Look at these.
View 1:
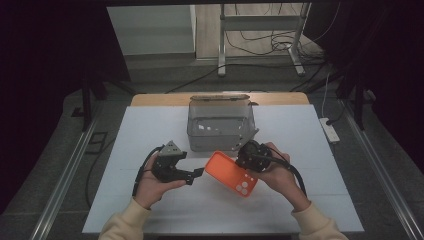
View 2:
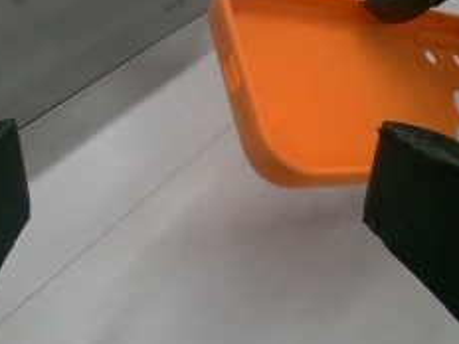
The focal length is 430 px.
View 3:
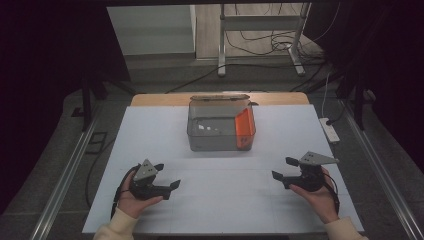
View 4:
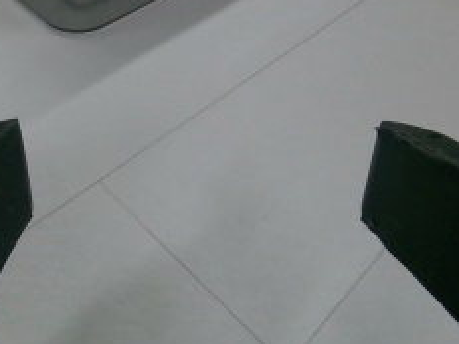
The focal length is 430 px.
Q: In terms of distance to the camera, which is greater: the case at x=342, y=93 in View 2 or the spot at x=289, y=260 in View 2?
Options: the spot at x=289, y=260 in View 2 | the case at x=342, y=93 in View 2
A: the spot at x=289, y=260 in View 2
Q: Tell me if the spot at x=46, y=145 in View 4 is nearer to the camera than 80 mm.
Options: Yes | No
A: No
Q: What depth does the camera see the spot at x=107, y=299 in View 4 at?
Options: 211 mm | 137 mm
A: 137 mm
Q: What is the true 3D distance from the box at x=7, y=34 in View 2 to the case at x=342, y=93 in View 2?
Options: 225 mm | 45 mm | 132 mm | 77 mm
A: 132 mm
